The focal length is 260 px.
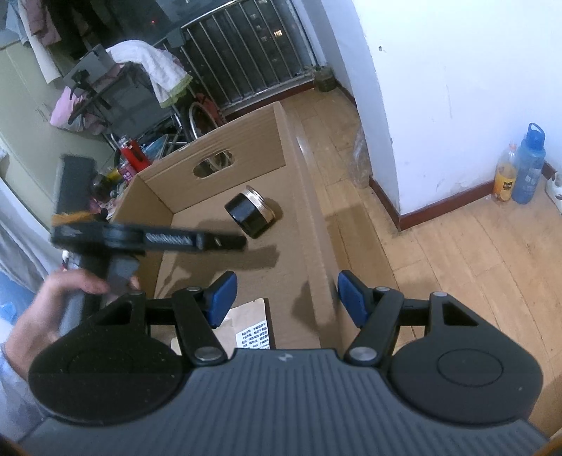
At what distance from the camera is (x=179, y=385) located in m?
0.046

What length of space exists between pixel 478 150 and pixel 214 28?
84.32 inches

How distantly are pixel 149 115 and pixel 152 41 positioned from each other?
1110 millimetres

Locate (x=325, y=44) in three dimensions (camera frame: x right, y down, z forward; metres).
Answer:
(0.322, -1.385, 1.731)

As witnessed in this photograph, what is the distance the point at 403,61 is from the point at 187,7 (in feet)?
6.952

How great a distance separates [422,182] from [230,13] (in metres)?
2.031

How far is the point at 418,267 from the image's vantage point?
0.834 m

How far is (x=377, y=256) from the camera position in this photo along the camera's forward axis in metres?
0.938

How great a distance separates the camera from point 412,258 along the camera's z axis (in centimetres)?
87.1

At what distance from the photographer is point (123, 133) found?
4.592 feet

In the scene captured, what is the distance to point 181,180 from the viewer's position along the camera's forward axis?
44.6 cm

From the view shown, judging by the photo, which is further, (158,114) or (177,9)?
(177,9)

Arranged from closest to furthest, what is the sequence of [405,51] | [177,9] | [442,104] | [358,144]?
[405,51] < [442,104] < [358,144] < [177,9]

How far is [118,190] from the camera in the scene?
1.074m

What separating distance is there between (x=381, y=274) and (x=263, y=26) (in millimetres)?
2110

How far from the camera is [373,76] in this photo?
57.0 centimetres

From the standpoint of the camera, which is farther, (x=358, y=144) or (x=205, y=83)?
(x=205, y=83)

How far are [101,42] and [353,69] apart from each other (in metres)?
1.797

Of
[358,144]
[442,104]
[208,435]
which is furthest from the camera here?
[358,144]

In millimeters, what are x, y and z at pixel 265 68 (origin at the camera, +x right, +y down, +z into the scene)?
(-175, -1339, 2062)

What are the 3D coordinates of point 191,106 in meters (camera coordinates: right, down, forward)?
(-0.567, -0.674, 1.412)

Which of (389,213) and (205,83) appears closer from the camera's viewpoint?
(389,213)

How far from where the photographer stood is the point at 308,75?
210.7 centimetres
